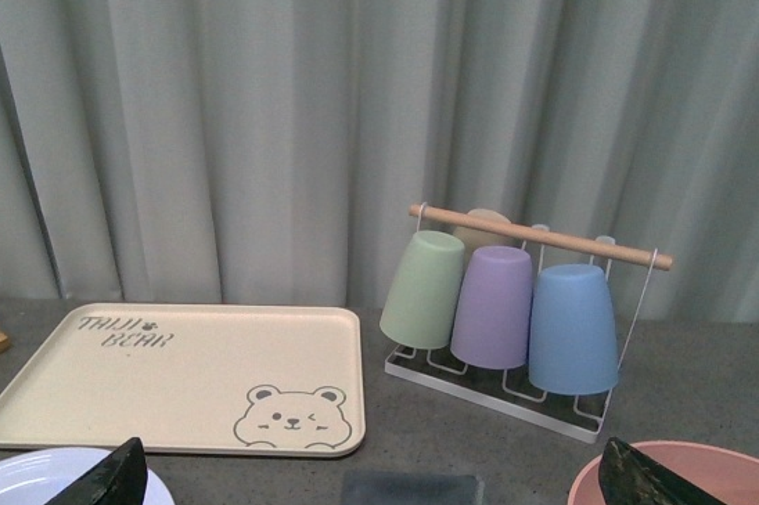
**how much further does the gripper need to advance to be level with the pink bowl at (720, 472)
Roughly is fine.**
about 21 cm

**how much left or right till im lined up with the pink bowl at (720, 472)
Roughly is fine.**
28 cm to the right

